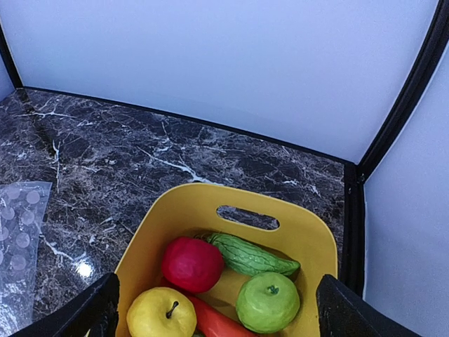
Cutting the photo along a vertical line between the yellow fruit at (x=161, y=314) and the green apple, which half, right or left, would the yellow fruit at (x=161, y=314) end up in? left
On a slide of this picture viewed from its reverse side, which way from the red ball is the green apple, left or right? left
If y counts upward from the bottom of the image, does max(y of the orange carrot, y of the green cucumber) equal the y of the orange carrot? no
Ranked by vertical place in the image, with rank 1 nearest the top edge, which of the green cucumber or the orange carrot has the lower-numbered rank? the green cucumber
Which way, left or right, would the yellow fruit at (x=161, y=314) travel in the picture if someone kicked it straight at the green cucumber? right
